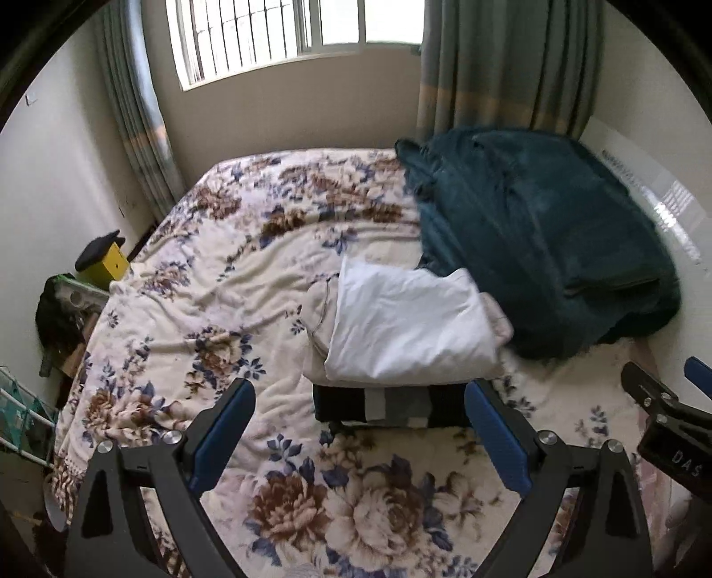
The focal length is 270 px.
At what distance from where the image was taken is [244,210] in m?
0.81

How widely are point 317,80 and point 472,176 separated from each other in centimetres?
92.0

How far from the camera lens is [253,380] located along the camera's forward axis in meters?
0.47

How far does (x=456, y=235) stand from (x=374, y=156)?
613 mm

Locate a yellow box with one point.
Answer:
[111,266]

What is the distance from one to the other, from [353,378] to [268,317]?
1.015 feet

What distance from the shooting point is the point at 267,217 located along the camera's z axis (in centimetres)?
77.9

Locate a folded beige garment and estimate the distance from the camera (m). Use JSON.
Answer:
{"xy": [318, 311], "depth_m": 0.372}

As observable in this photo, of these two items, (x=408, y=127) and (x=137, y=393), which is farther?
(x=408, y=127)

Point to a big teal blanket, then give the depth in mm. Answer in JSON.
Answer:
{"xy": [542, 240], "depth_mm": 504}

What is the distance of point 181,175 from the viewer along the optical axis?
4.455ft

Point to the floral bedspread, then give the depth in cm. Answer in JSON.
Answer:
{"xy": [213, 289], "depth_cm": 59.7}

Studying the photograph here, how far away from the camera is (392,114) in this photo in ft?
3.55

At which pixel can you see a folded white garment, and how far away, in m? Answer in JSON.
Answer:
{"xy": [410, 324], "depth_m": 0.357}

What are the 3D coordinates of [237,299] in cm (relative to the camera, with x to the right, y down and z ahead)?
(-28.4, -0.6, 58.3)

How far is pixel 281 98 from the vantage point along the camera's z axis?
1045 millimetres

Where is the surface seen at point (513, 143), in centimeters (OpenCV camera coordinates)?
(49.9, -51.7, 67.8)

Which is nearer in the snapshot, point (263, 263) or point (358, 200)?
point (263, 263)

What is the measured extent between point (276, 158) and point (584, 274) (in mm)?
1221

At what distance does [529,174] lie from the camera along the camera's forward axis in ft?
1.95

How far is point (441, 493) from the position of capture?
35.9cm

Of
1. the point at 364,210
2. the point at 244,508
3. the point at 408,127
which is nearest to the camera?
the point at 244,508
